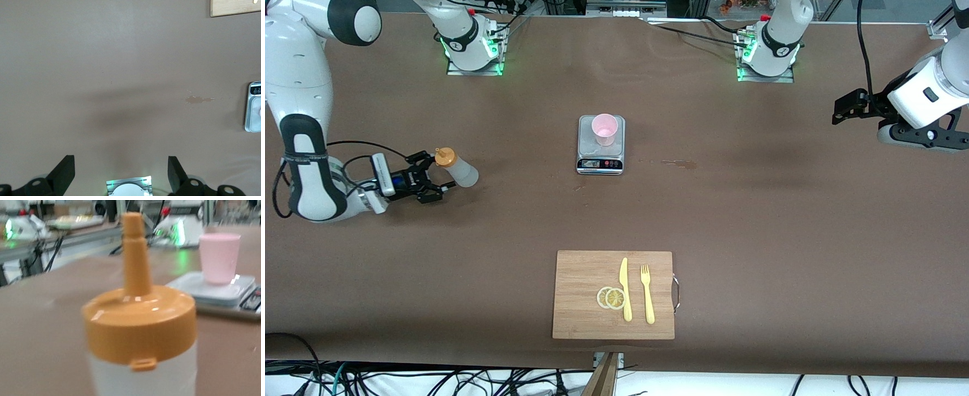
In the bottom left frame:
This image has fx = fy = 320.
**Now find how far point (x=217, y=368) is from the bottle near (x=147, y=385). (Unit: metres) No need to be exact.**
About 0.26 m apart.

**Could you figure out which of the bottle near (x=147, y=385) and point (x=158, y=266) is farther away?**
The farther one is point (x=158, y=266).

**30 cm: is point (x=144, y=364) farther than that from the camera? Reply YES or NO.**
NO.

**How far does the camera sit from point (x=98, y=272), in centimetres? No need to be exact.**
89 cm from the camera.

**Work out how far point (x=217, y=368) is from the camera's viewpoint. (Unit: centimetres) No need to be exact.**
Point (x=217, y=368) sits about 37 cm away.

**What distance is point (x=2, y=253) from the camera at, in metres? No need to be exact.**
It's roughly 1.55 m from the lens.

